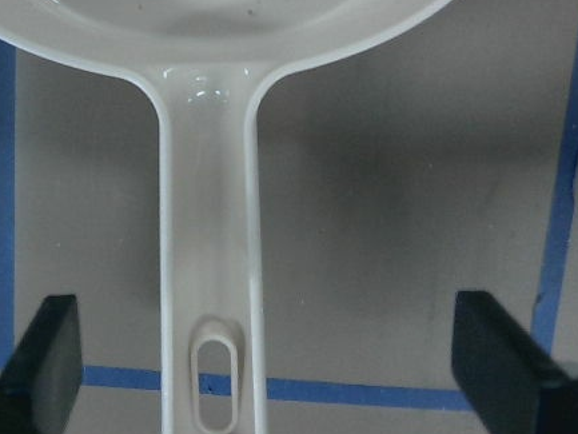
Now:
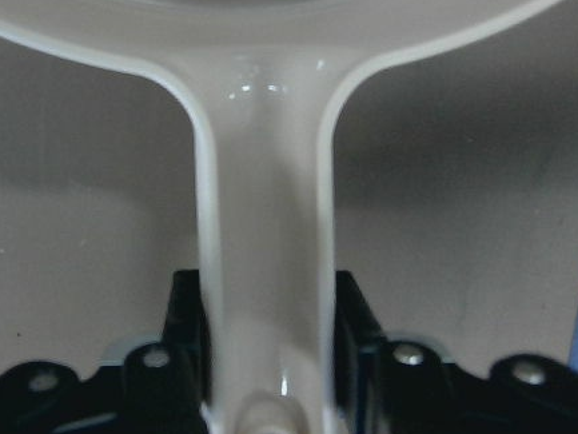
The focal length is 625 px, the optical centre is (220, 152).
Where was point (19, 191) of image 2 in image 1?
[72, 198]
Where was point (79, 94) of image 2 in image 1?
[120, 123]
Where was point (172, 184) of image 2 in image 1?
hidden
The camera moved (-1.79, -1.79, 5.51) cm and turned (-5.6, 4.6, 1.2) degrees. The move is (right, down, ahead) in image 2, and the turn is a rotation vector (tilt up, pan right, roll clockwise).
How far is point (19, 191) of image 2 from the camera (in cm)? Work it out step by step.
Same point in image 1: (72, 198)
Lens distortion: small
Without the rotation = (72, 198) rotated by (5.6, -4.6, -1.2) degrees = (19, 141)
Shift in y = 141 - 191 = -50 px
Pixels from centre = 141 - 152 = -11 px
Depth = (focal length · move down - pixels from centre · move ahead) / shift = (625 · (-1.79) - (-11) · 5.51) / (-50) = (-1118.75 - (-60.61)) / (-50) = -1058.14 / (-50) = 21.2 cm
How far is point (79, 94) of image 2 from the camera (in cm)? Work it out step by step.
Same point in image 1: (120, 123)
Lens distortion: small
Without the rotation = (120, 123) rotated by (5.6, -4.6, -1.2) degrees = (65, 63)
Shift in y = 63 - 94 = -31 px
Pixels from centre = 63 - 152 = -89 px
Depth = (focal length · move down - pixels from centre · move ahead) / shift = (625 · (-1.79) - (-89) · 5.51) / (-31) = (-1118.75 - (-490.39)) / (-31) = -628.36 / (-31) = 20.3 cm
